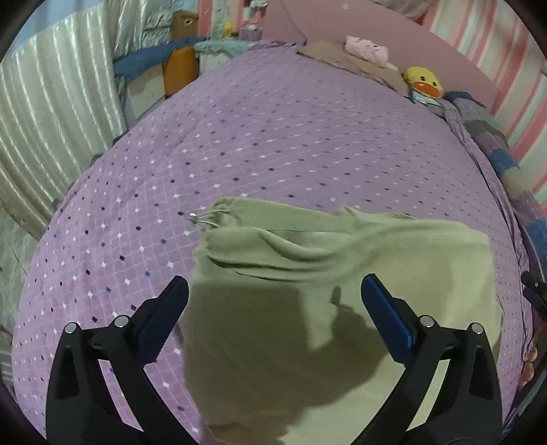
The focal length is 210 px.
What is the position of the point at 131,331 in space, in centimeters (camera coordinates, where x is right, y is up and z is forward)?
(-5.4, -4.1, 6.0)

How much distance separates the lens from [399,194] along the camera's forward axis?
0.42 m

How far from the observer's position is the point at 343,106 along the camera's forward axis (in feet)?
1.96

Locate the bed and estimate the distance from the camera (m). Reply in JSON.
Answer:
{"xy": [274, 137], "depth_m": 0.441}

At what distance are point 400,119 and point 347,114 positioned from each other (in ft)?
0.98

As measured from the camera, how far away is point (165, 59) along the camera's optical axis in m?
0.97

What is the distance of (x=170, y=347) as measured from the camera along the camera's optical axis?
8.01 inches

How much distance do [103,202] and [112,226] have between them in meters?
0.06

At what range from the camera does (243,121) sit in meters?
0.46

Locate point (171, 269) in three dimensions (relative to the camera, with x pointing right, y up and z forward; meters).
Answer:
(-0.134, -0.059, 0.253)

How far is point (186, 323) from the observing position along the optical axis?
0.22 metres

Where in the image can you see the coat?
(342,291)

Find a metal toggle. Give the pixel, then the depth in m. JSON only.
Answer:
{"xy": [193, 216], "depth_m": 0.301}

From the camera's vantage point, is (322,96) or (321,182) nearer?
(321,182)

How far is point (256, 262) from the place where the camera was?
0.809 ft

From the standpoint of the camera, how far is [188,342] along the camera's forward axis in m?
0.21

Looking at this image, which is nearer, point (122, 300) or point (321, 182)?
point (122, 300)

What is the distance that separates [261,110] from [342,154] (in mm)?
239

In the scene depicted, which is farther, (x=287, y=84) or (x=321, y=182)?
(x=287, y=84)

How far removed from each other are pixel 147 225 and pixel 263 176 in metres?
0.21
